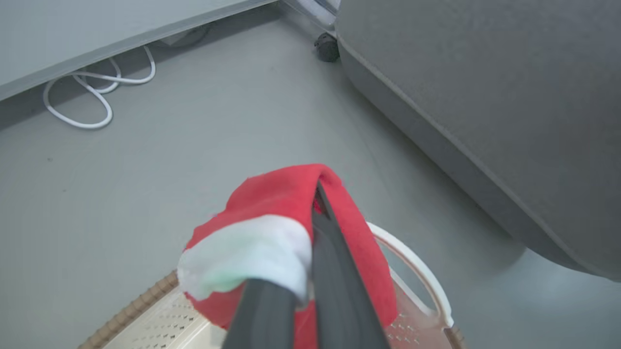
Question: Am I right that the spot at pixel (386, 222) is closer to the camera than the spot at pixel (146, 239), or not? True or false?
Answer: false

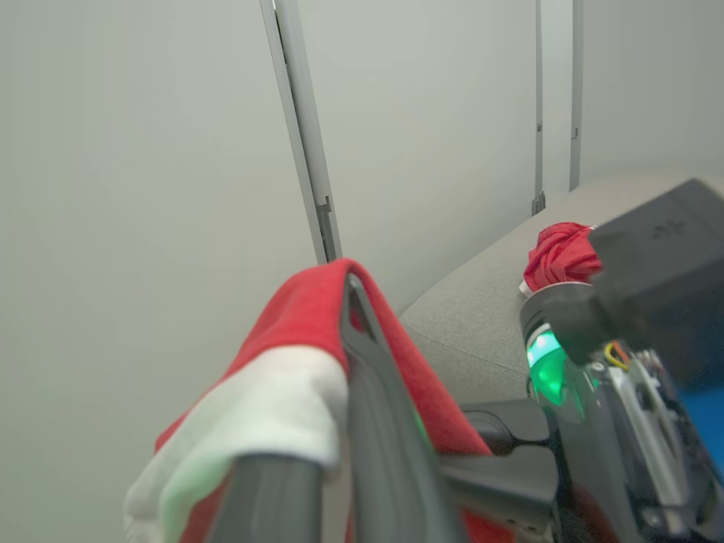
Question: Am I right that the spot at pixel (483, 338) is closer to the camera than the spot at pixel (265, 118), or not? True or false?
Answer: true

